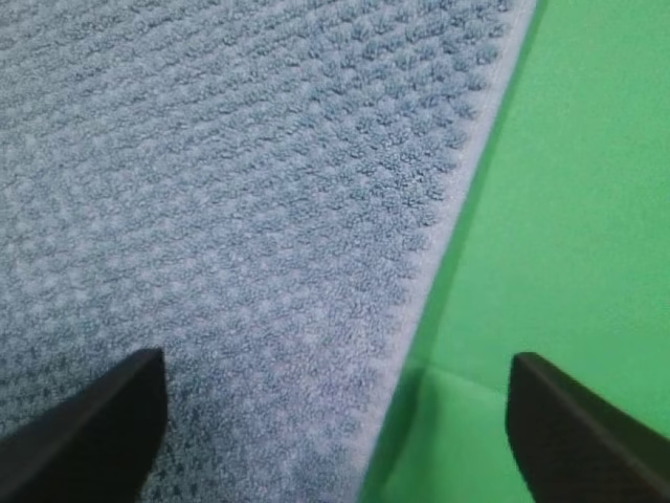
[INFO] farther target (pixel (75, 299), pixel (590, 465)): Pixel (75, 299)
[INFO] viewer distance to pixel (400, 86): 17 cm
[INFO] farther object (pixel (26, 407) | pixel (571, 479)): Pixel (26, 407)
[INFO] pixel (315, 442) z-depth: 17 cm
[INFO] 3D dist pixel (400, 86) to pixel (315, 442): 12 cm
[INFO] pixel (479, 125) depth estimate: 17 cm
